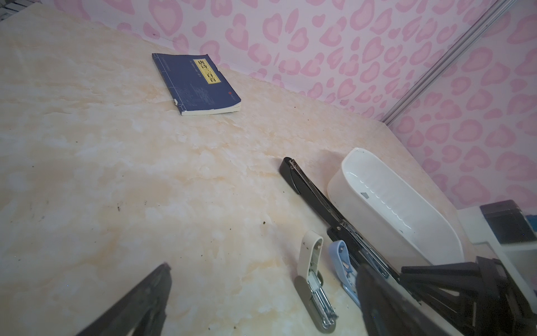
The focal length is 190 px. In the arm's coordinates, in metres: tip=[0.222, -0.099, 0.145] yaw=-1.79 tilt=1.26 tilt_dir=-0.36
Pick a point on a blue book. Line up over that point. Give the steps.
Blue book: at (202, 92)
Where the gripper would land: (202, 318)
Offset right in the image ~ -0.077 m
Offset up in the image ~ 0.350 m
Image right, in the arm's axes = (cos(yaw), sin(yaw)) = (cos(-1.79), sin(-1.79)) = (-0.217, -0.976)
Image up, in the arm's axes = (-sin(yaw), cos(yaw)) = (0.976, -0.217)
Move = offset right * image right + offset up * image up = -0.077 * (-0.217, -0.976) + 0.350 * (0.976, -0.217) = (0.358, -0.001) m
Target = tip + move = (0.222, -0.099) + (0.358, -0.001) = (0.580, -0.100) m
Distance to move = sqrt(0.358**2 + (-0.001)**2) = 0.358 m
Already lined up (within 0.02 m)? 0.358 >= 0.02, so no
